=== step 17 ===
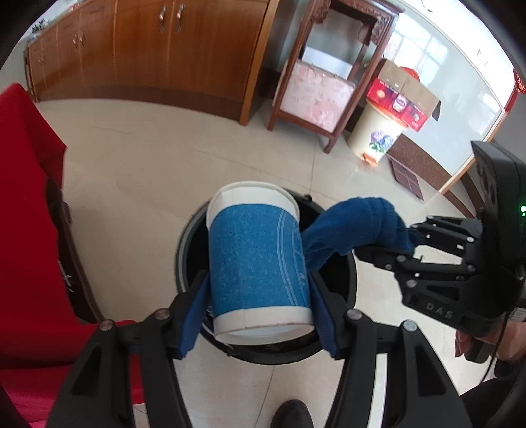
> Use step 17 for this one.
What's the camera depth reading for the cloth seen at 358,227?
14.0 cm
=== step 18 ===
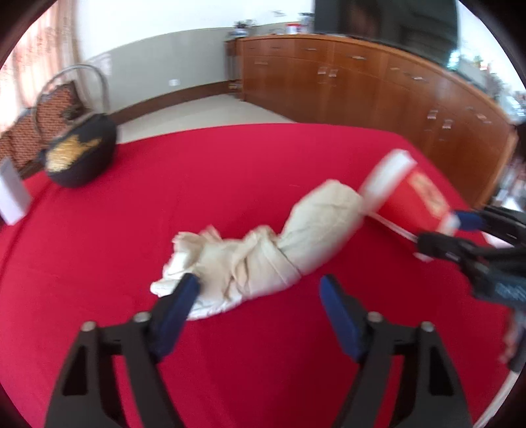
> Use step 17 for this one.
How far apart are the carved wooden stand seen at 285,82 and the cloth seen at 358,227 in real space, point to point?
73.9 cm
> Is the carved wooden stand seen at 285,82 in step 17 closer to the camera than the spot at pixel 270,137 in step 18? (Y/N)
N
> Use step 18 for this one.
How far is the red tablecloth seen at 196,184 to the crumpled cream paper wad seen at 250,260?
12.5 cm
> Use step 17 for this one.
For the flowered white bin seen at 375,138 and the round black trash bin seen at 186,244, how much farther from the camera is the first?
55.4 cm
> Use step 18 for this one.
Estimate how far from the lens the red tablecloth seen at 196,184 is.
21.2 cm
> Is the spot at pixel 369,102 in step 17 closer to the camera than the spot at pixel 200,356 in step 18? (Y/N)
N
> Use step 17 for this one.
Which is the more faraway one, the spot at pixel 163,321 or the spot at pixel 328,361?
the spot at pixel 328,361
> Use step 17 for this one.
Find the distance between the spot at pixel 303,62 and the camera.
59.3 cm
